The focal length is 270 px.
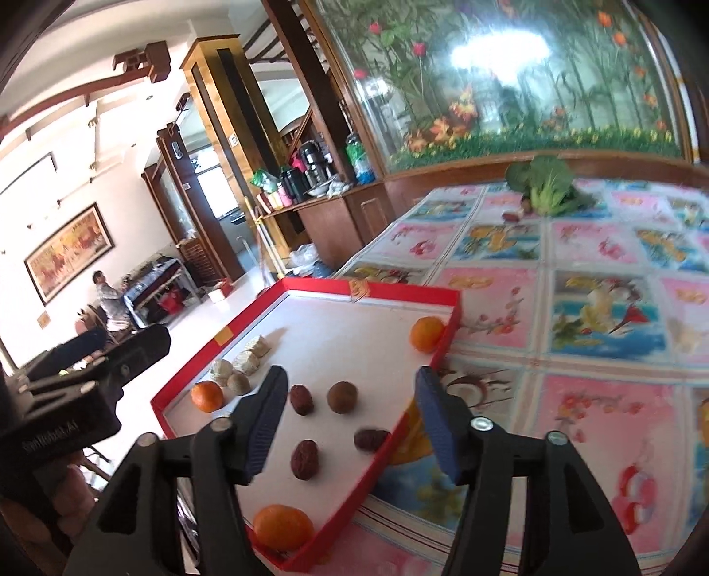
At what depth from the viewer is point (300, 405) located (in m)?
0.20

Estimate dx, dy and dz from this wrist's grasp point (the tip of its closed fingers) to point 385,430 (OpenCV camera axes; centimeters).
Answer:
(2.1, 4.8, 3.2)

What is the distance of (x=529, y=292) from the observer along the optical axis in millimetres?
235

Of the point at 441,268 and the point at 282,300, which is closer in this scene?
the point at 441,268

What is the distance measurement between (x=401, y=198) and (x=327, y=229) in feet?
1.65

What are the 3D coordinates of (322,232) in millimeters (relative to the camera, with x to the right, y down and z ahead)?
(-184, -424, 1693)

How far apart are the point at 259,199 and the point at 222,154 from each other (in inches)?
24.08

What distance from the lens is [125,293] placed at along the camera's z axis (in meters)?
2.53

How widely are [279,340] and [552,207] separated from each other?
45.2cm

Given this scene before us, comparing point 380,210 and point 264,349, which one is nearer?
point 264,349

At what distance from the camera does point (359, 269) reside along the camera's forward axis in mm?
401

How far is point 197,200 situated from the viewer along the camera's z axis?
2980 millimetres

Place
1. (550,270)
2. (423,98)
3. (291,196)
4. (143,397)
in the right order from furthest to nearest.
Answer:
(143,397) → (291,196) → (423,98) → (550,270)

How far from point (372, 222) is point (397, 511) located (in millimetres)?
1508

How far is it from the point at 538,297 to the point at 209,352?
14.71 inches

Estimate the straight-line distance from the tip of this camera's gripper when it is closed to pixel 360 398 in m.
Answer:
0.09

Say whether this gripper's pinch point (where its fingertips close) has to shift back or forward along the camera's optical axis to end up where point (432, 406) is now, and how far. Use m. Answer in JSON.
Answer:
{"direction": "back", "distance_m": 0.041}

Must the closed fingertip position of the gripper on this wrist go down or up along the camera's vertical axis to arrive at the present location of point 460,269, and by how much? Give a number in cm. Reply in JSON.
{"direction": "up", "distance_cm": 7.4}

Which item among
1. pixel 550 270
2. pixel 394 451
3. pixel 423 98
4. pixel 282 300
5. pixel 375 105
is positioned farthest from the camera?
pixel 375 105

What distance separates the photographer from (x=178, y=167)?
2.70m

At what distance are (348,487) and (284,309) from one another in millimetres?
260

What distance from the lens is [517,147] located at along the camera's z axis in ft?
3.08

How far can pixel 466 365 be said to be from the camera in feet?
0.66

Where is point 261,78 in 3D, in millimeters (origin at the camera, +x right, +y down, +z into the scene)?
(-1355, -3337, 2948)

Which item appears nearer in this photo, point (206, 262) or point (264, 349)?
point (264, 349)

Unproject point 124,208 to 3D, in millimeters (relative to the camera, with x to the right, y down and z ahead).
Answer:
(-3847, -1542, 3247)

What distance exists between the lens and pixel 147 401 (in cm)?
169.9
